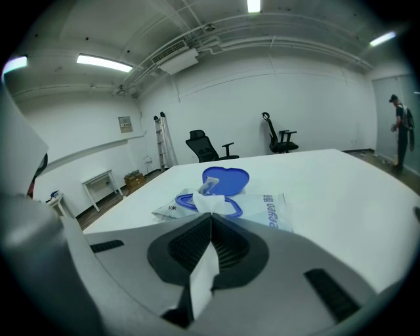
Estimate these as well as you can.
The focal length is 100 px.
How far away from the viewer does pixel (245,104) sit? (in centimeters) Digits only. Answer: 204.6
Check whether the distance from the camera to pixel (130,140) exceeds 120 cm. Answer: Yes.
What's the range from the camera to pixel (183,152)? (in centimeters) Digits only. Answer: 303.0
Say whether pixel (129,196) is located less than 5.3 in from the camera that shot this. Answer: No.
